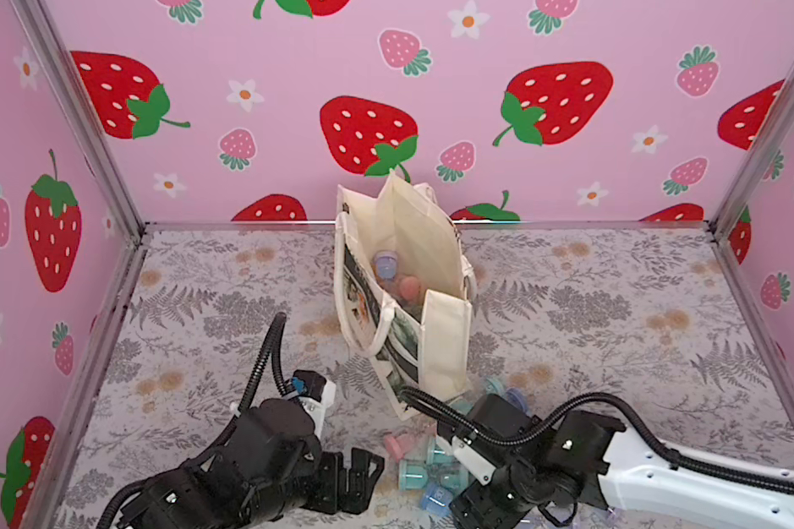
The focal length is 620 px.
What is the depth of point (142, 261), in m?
1.19
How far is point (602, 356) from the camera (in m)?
1.05
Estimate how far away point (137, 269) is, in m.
1.18
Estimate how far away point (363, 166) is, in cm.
116.4
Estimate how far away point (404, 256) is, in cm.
108.8
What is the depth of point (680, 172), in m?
1.18
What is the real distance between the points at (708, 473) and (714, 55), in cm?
77.5
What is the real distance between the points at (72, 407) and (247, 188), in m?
0.49
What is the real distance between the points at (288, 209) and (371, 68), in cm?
36.1
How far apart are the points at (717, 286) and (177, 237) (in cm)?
103.9
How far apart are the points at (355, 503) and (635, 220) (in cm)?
89.8
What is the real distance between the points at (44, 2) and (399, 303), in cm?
69.8
